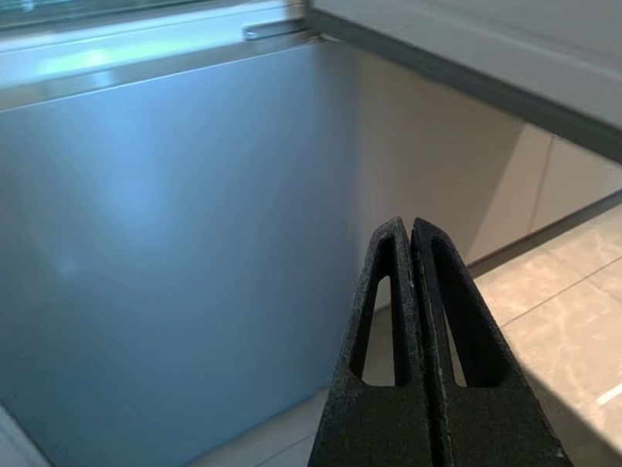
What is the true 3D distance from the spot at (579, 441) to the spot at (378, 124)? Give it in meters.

0.781

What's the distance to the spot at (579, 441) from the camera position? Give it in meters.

0.988

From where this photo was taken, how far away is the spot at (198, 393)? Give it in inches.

36.6

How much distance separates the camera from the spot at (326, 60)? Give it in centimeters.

71.1

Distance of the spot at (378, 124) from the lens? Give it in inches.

33.0

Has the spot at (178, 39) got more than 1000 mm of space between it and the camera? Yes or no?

no

